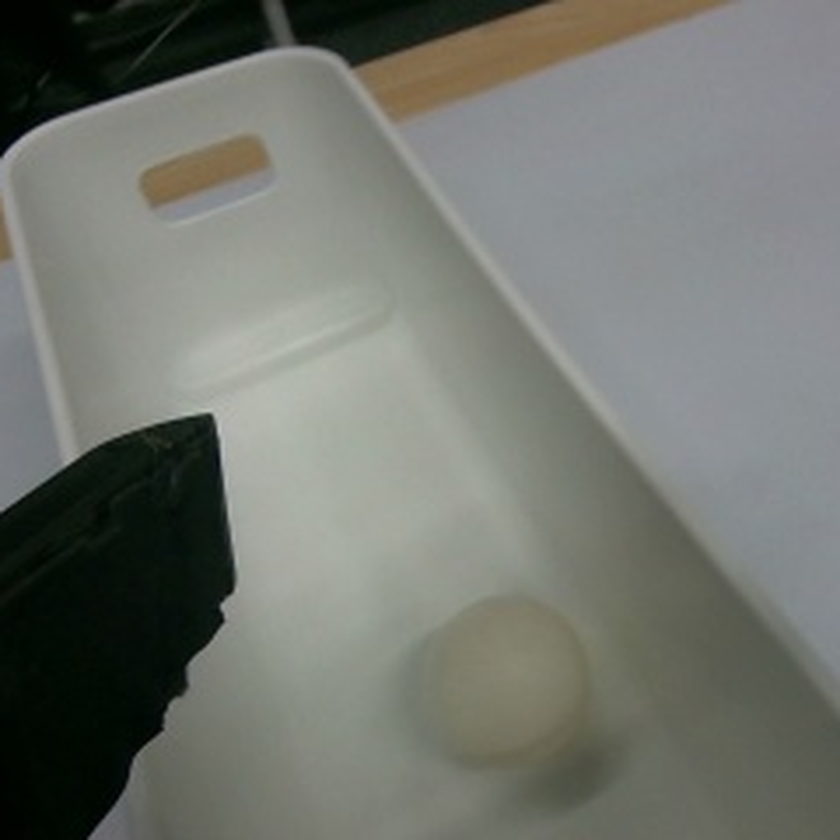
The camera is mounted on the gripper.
<question>Test: the white ball width greater than 30mm?</question>
<answer>yes</answer>
